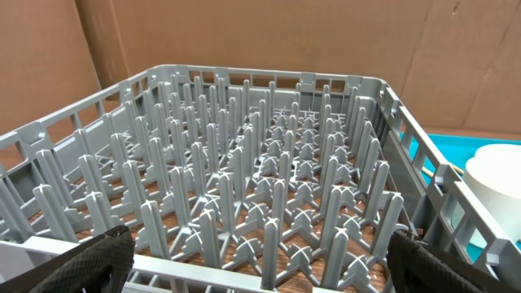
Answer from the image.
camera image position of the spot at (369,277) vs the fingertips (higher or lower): lower
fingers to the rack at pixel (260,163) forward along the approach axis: 11.5 in
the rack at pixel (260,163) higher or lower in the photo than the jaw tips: higher
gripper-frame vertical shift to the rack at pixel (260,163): 5.3 in down
